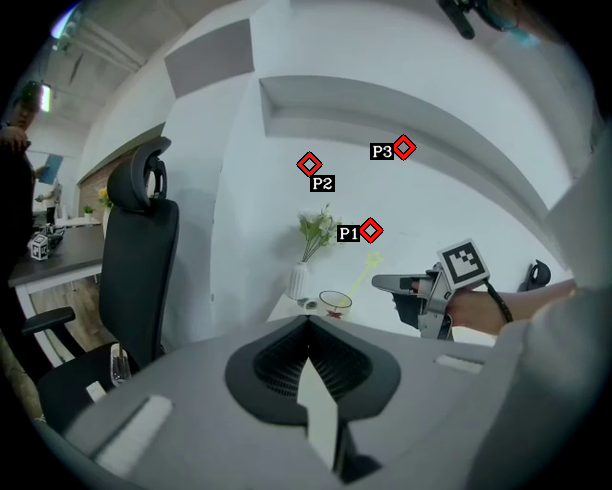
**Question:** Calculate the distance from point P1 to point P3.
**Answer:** 35.5 centimeters

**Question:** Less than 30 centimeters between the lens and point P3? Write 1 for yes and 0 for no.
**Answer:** 0

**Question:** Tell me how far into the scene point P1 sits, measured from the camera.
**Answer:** 48.1 centimeters

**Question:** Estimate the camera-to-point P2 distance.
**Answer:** 47.9 centimeters

